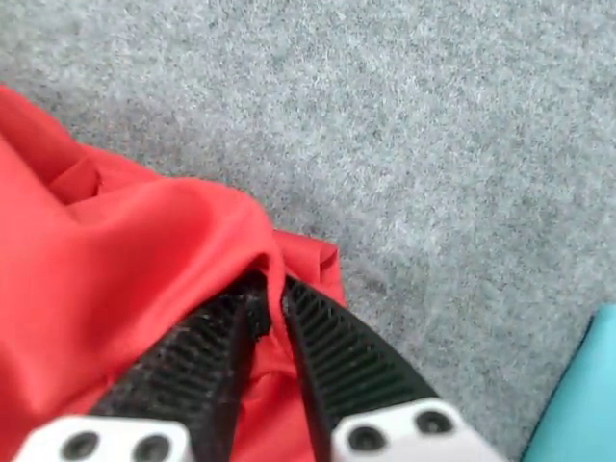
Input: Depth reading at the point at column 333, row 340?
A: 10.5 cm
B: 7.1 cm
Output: A: 10.5 cm
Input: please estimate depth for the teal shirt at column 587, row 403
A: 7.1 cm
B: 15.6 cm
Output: B: 15.6 cm
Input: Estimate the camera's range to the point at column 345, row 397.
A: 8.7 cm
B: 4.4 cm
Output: A: 8.7 cm
